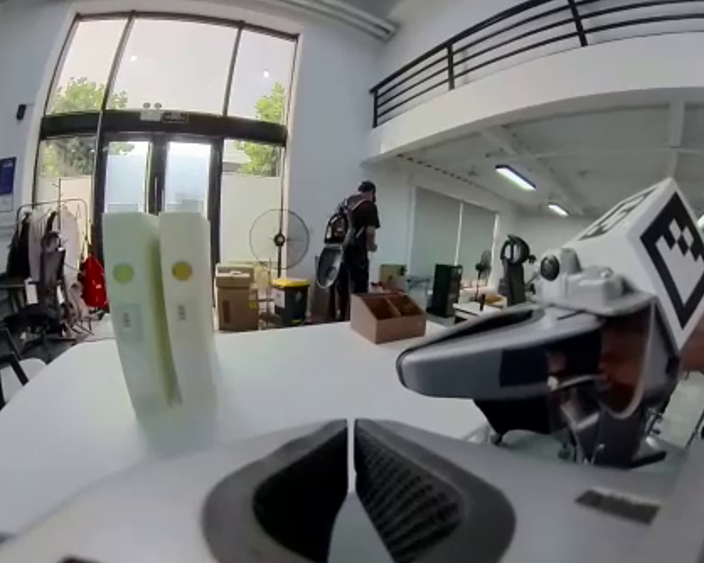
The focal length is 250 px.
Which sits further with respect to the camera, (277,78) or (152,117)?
(277,78)

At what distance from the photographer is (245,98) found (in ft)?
10.023

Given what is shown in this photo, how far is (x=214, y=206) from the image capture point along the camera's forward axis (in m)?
3.117

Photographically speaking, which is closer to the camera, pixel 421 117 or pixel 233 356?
pixel 233 356

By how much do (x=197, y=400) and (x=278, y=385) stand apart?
0.155 m

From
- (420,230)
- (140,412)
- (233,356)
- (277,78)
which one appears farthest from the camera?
(420,230)

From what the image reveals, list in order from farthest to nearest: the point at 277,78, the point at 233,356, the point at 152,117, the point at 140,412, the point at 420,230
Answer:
the point at 420,230
the point at 277,78
the point at 152,117
the point at 233,356
the point at 140,412

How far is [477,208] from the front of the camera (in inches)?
220.59

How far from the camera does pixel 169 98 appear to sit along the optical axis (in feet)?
8.355

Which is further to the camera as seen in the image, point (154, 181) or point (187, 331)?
point (154, 181)

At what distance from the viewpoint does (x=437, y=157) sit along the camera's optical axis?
3942mm

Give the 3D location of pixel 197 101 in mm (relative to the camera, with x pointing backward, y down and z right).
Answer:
(-2749, -2484, -2079)

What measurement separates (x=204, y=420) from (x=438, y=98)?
3465 mm

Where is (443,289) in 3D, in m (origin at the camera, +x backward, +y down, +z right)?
(-4.691, 0.136, 1.758)

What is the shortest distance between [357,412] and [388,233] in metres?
4.131

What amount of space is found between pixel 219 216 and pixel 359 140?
241.3 cm

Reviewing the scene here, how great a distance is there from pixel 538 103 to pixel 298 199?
2975 mm

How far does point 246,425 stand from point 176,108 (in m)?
4.065

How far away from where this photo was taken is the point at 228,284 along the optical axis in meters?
2.652

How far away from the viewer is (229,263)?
10.424 feet

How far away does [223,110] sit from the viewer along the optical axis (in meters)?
2.928

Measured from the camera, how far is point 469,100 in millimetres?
2218

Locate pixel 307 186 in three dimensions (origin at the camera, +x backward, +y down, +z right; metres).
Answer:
(-3.487, -1.367, -0.632)
